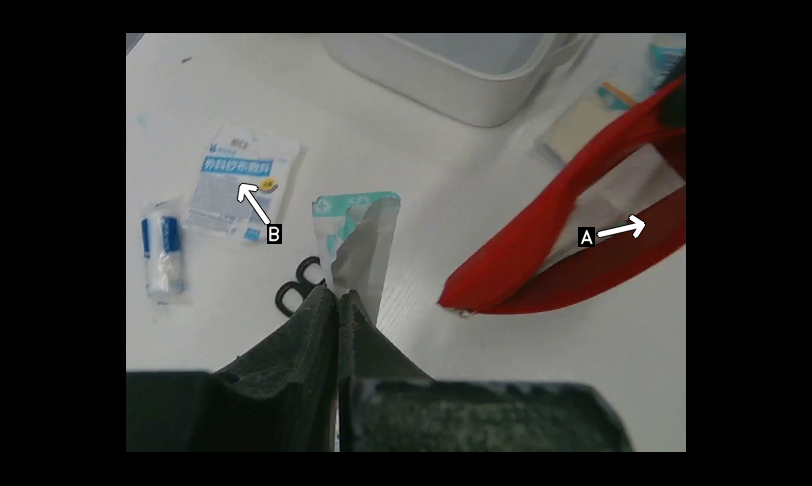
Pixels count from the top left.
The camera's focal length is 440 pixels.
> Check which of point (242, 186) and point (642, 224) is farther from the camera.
point (242, 186)
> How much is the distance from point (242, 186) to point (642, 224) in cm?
~33.4 cm
